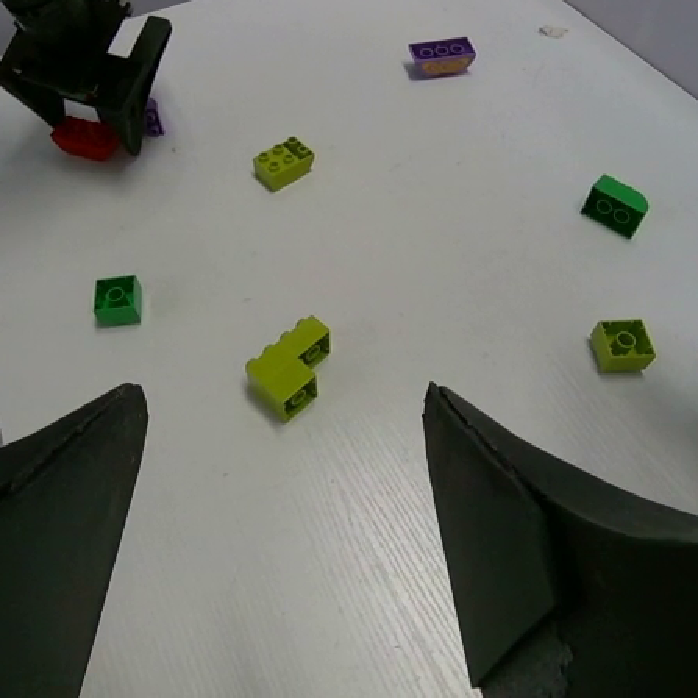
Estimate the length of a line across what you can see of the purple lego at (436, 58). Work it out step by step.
True span ≈ 6.2 cm
Edge pixels: (414, 61), (474, 53)
Span in pixels = sqrt((474 - 414)^2 + (61 - 53)^2) = 61 px
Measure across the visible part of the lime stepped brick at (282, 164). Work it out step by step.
True span ≈ 5.3 cm
Edge pixels: (257, 178), (309, 150)
Span in pixels = sqrt((309 - 257)^2 + (178 - 150)^2) = 59 px
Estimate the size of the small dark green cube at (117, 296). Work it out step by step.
True span ≈ 3.8 cm
Edge pixels: (117, 278), (117, 325)
Span in pixels = 325 - 278 = 47 px
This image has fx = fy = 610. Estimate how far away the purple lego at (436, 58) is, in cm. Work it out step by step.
Depth = focal length * true span / span in pixels = 610 * 6.2 / 61 = 62.0 cm
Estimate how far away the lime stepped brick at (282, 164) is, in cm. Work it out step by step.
Depth = focal length * true span / span in pixels = 610 * 5.3 / 59 = 54.8 cm
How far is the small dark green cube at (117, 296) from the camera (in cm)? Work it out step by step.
Depth = focal length * true span / span in pixels = 610 * 3.8 / 47 = 49.3 cm
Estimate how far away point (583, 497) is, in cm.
8.2
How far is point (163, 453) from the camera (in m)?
0.421
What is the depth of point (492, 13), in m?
0.701
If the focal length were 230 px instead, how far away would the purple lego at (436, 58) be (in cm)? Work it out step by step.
Depth = focal length * true span / span in pixels = 230 * 6.2 / 61 = 23.4 cm
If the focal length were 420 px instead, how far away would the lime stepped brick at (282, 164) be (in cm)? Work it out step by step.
Depth = focal length * true span / span in pixels = 420 * 5.3 / 59 = 37.7 cm
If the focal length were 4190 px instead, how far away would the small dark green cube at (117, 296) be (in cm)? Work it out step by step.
Depth = focal length * true span / span in pixels = 4190 * 3.8 / 47 = 338.8 cm
